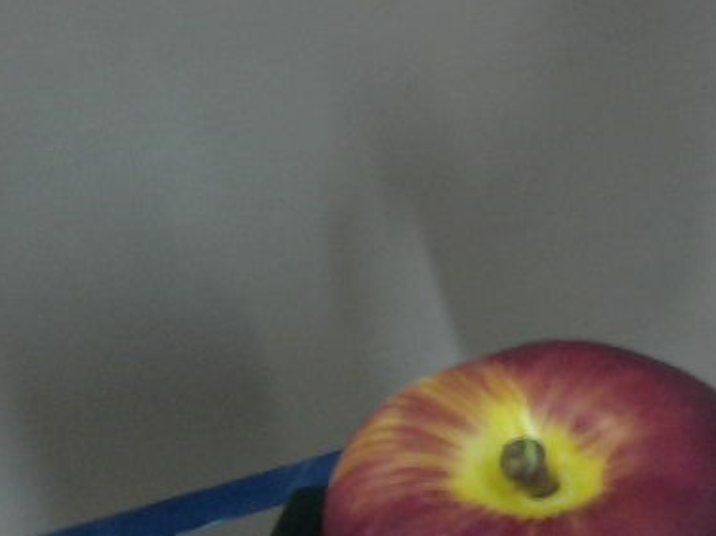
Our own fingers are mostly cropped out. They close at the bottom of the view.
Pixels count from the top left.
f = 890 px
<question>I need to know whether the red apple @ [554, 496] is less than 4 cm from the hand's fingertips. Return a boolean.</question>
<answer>true</answer>
